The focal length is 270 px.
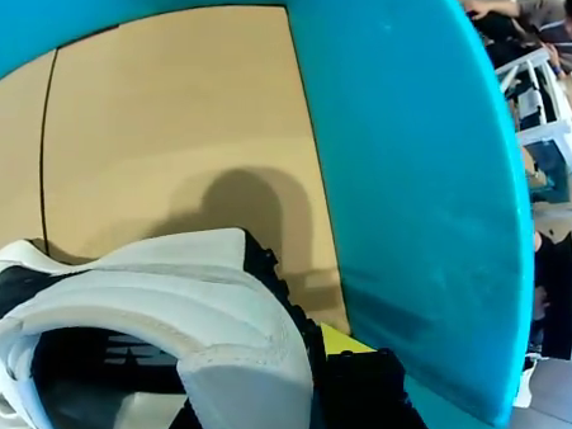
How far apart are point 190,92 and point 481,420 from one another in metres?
0.243

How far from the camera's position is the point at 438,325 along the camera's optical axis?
3.56 inches

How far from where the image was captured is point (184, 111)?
163 millimetres

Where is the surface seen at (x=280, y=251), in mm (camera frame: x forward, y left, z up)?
(174, 3, -24)

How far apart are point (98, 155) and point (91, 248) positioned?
2.45 inches

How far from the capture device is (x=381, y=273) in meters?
0.131

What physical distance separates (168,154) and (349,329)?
6.96 inches

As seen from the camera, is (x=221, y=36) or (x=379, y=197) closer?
(x=379, y=197)

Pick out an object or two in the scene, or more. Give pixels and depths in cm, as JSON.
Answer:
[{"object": "white shoe", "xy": [156, 310], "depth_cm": 6.6}]

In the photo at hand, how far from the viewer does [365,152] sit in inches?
5.04

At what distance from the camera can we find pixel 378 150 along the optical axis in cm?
11.7

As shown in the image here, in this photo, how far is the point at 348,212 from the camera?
0.514 feet

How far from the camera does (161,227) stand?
156mm

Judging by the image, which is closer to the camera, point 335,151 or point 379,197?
point 379,197

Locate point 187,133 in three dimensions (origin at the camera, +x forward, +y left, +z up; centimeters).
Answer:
(16.3, 6.6, 5.4)

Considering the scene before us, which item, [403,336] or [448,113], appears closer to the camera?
[448,113]

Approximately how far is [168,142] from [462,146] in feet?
0.534

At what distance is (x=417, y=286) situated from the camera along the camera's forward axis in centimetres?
10.3
